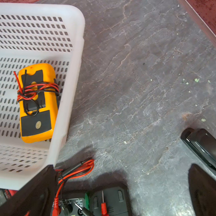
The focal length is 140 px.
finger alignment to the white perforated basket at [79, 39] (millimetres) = left by 66, up by 66
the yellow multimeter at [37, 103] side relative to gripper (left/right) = left
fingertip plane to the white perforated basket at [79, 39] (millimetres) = 164
